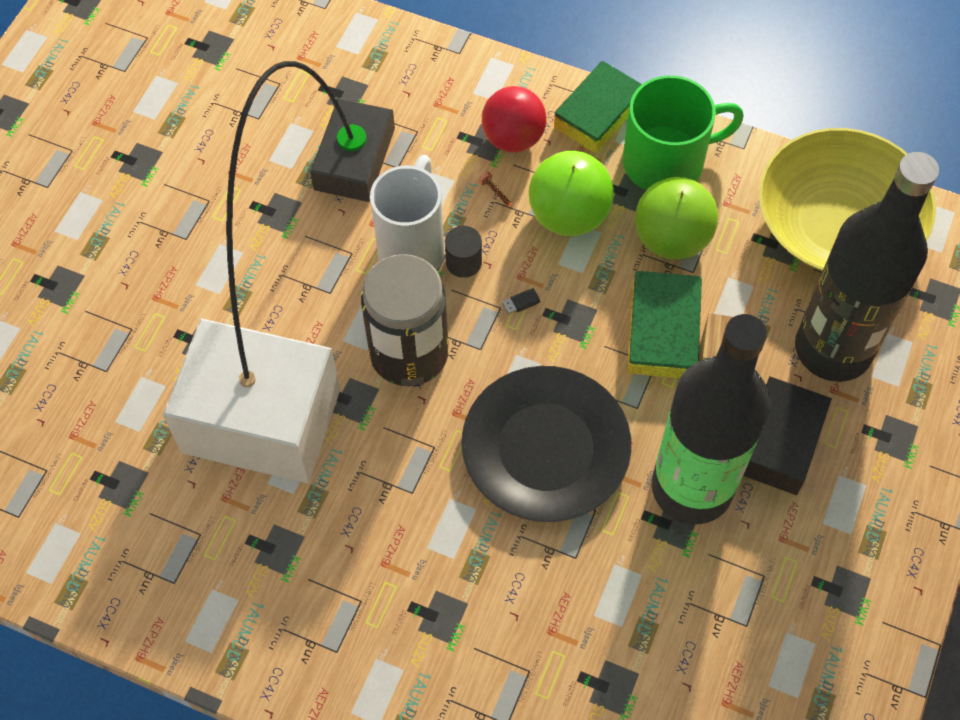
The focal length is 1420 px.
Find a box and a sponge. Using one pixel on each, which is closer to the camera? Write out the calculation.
Box: pixel (788, 436), depth ≈ 128.6 cm
Sponge: pixel (596, 107), depth ≈ 146.3 cm
Depths: 128.6 < 146.3
Answer: box
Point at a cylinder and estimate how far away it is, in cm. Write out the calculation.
Position in the image: (463, 251)
Edges: (463, 226), (463, 277)
Apparent span = 277 − 226 = 51 px
Real span ≈ 5.0 cm
Depth = focal length × real span / apparent span = 1420 × 5.0 / 51 = 139.2 cm
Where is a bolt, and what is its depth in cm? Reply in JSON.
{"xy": [487, 180], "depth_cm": 144.4}
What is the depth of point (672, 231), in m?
1.35
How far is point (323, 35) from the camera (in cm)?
154.1
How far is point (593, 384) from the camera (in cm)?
133.4
